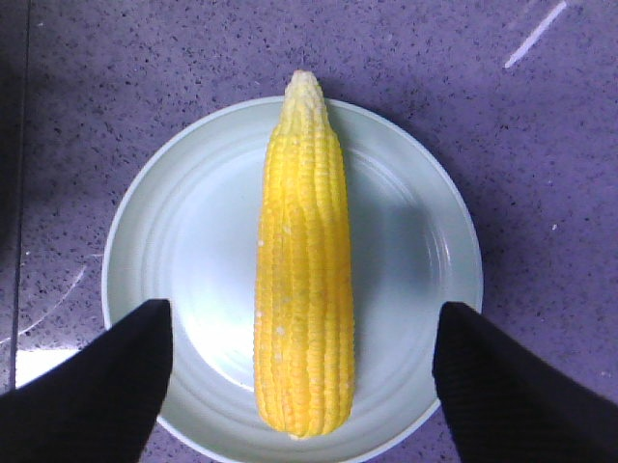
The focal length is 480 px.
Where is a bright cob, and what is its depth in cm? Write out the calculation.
Pixel: (300, 193)
Opposite edges: (304, 70), (304, 438)
Size in the image = 438 - 70 = 368 px
Physical size ≈ 17.9 cm
Distance = focal length · physical size / size in the image = 480 · 17.9 / 368 = 23.3 cm
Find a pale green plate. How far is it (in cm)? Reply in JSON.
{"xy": [406, 251], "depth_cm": 26.8}
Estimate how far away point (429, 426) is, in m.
0.27
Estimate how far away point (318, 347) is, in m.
0.22
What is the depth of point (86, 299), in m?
0.27
